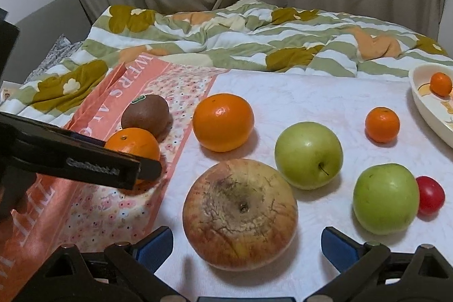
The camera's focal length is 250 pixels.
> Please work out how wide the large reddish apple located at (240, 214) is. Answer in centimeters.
Roughly 6.7 cm
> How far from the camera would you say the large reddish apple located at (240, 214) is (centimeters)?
Roughly 13.6 cm
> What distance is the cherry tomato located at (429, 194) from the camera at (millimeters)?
Roughly 164 mm
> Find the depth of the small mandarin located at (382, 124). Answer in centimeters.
Roughly 21.5 cm
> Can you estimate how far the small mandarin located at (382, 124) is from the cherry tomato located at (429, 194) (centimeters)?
Roughly 8.5 cm
